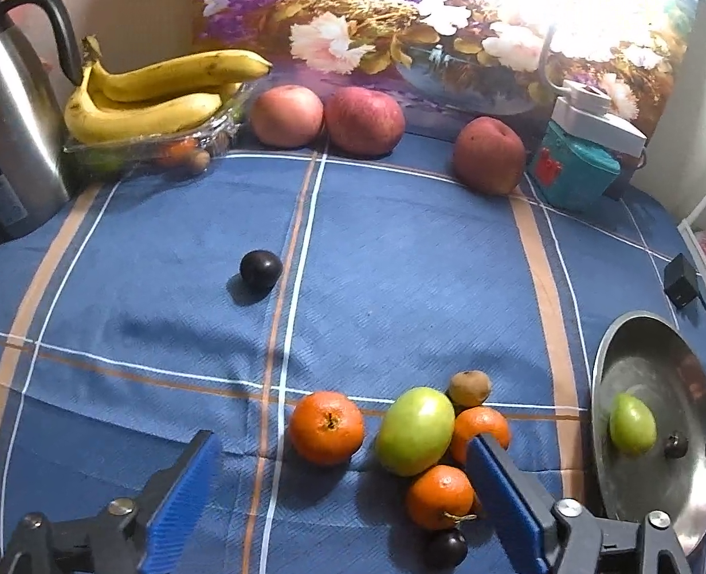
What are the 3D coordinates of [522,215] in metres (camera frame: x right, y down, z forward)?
(0.172, -0.077, 0.326)

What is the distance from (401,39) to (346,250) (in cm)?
24.8

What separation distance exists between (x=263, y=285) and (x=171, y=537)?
0.18 m

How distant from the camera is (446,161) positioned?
0.36 meters

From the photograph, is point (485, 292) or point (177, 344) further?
point (485, 292)

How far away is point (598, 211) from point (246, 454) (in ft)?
1.56

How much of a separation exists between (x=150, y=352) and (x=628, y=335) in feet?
1.26

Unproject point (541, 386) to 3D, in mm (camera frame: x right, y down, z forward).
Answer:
(138, 67, 221)

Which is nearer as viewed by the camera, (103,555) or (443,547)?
(103,555)

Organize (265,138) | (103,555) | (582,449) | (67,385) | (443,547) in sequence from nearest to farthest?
(103,555) → (443,547) → (67,385) → (582,449) → (265,138)

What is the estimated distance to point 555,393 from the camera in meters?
0.22

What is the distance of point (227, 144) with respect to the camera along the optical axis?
12.33 inches

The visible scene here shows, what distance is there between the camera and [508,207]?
32.9 cm

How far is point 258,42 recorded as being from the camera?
0.31 meters

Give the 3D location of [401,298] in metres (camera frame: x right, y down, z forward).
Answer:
(0.035, 0.008, 0.248)

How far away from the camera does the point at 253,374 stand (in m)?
0.20

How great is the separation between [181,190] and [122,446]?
22.3 centimetres

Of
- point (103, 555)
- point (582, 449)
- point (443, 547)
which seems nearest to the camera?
point (103, 555)

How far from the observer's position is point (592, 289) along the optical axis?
0.29 m

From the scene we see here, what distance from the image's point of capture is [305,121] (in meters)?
0.31

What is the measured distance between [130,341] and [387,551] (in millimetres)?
210

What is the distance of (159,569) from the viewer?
1.87 inches

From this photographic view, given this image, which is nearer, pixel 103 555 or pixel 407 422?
pixel 103 555
